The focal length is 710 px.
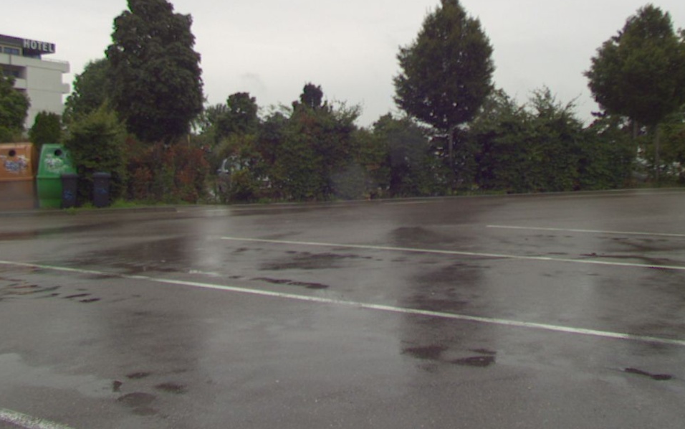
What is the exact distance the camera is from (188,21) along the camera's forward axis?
24381mm

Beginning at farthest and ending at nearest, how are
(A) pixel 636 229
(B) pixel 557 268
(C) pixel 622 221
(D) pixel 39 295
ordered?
(D) pixel 39 295, (C) pixel 622 221, (A) pixel 636 229, (B) pixel 557 268

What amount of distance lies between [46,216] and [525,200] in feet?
47.5

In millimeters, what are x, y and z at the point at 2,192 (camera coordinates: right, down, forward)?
(-8826, -564, 18625)

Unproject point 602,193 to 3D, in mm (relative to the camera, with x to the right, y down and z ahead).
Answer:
(8632, -707, 23698)

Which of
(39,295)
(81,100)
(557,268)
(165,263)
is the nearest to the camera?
(557,268)

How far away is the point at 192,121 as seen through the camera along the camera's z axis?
77.4 feet

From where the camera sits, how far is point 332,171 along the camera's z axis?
21.7 metres

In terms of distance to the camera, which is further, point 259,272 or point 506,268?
point 259,272

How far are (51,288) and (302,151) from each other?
8.22 metres

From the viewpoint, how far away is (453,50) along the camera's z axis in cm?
2194

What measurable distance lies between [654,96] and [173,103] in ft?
52.2

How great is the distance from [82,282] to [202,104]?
774 centimetres

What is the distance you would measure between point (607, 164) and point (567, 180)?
1.54m

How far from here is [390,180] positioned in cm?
2265

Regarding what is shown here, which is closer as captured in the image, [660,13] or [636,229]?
[636,229]

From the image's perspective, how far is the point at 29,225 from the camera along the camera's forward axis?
657 inches

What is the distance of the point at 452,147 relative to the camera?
2326 centimetres

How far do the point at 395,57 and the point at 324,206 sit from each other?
5.86 meters

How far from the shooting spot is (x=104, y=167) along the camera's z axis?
19.2m

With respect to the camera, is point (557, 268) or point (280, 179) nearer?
point (557, 268)

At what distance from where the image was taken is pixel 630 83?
26.5 m

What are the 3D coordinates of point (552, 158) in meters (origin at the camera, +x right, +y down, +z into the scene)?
(6.92, -1.78, 23.41)
